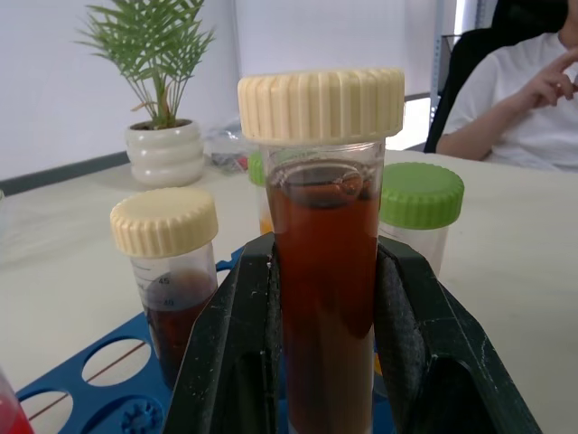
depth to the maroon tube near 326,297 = 0.078 m
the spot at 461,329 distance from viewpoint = 0.060 m
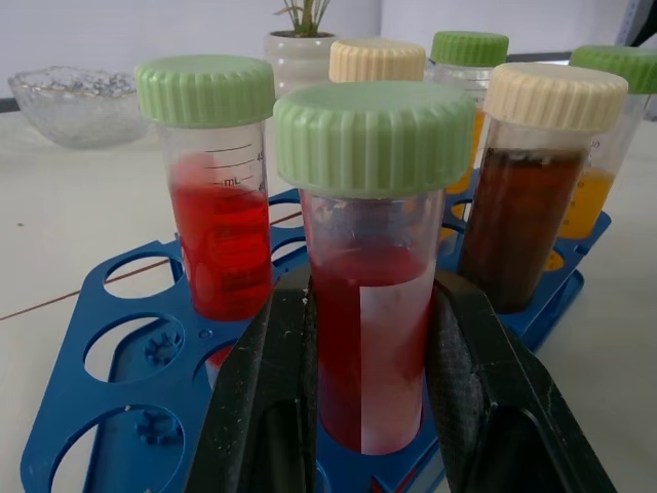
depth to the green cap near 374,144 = 0.059 m
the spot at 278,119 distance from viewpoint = 0.066 m
